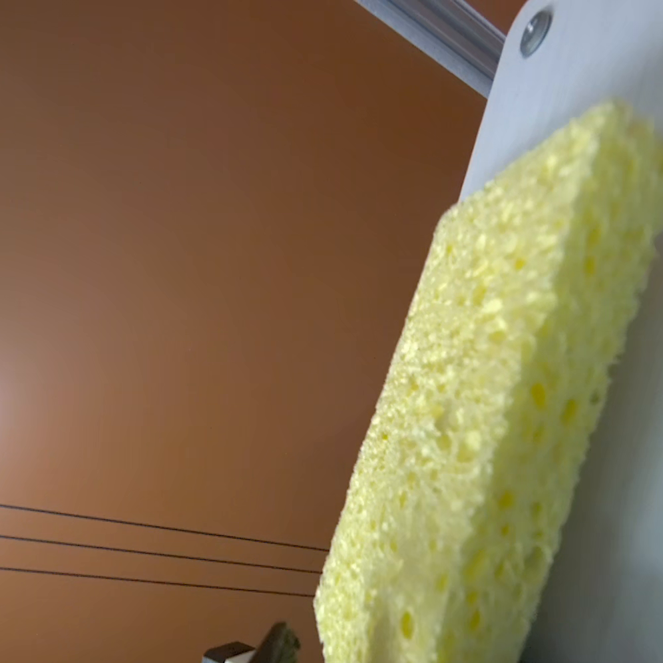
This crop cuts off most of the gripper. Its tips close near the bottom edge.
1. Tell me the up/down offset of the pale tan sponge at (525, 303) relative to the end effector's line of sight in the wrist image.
6.4 cm up
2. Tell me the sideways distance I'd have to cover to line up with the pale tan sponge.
2.6 cm right
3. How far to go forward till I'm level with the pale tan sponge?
1.4 cm
